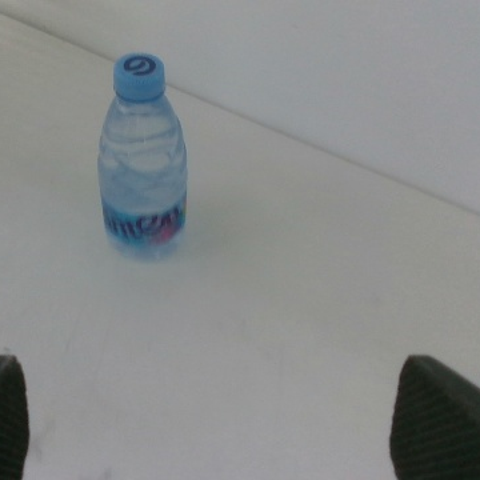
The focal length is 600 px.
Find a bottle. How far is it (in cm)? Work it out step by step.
Position in the image: (142, 146)
Opposite edges: (99, 155), (185, 155)
Size in pixels = 185 - 99 = 86 px
Actual size ~ 6.0 cm
Distance from the camera = focal length * actual size / size in pixels = 600 * 6.0 / 86 = 41.9 cm
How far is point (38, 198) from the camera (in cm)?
51.5
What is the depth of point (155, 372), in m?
0.417
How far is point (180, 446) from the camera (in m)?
0.386
